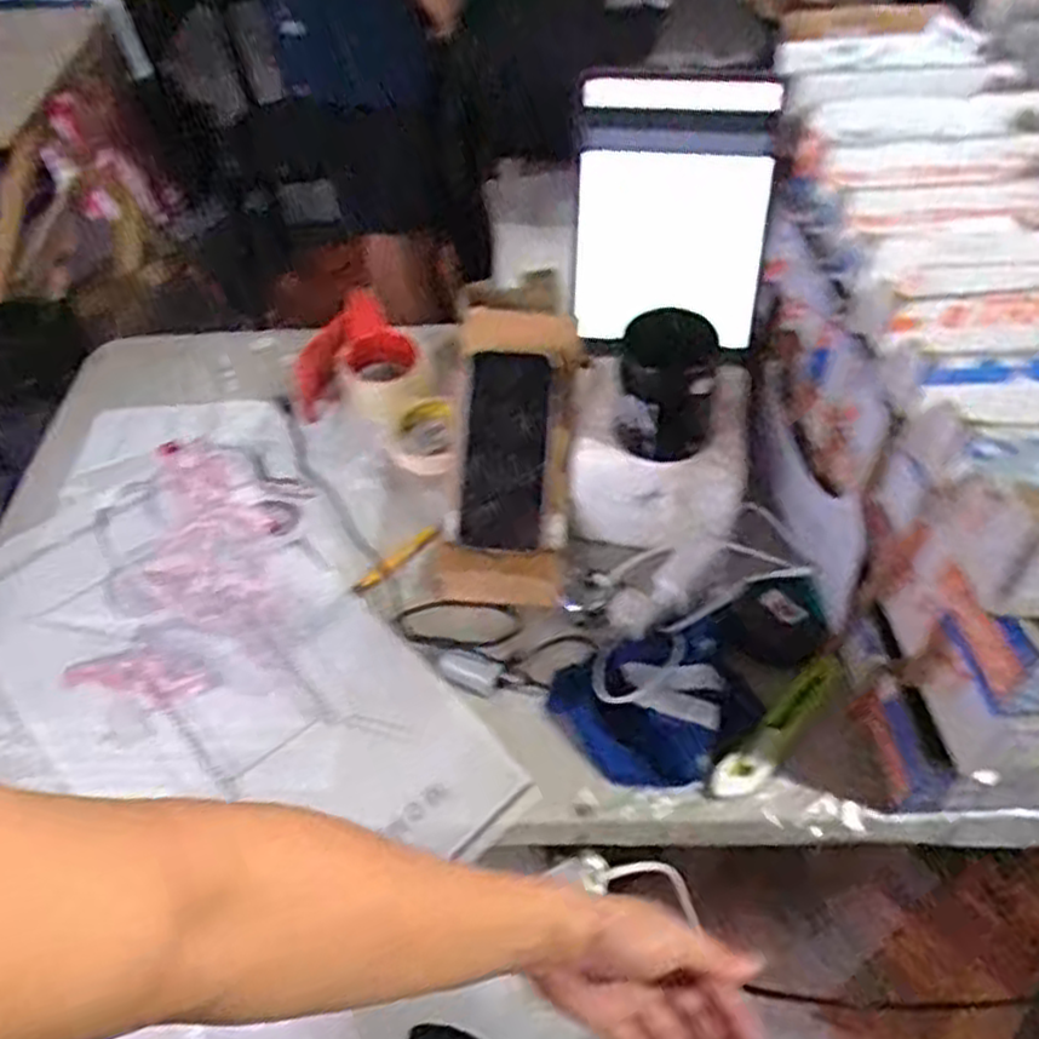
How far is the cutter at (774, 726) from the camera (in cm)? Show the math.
Edges: (841, 662), (717, 798)
Physical span parallel to the image plane ~ 13.9 cm
Apparent span = sqrt((841 - 717)**2 + (798 - 662)**2) = 184 px
Focal length ~ 890 px
Distance from the camera = focal length * physical span / apparent span = 890 * 13.9 / 184 = 67.2 cm
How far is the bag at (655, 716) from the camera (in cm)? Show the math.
Edges: (573, 745), (720, 646)
Physical span parallel to the image plane ~ 13.6 cm
Apparent span = sqrt((720 - 573)**2 + (745 - 646)**2) = 177 px
Distance from the camera = focal length * physical span / apparent span = 890 * 13.6 / 177 = 68.4 cm
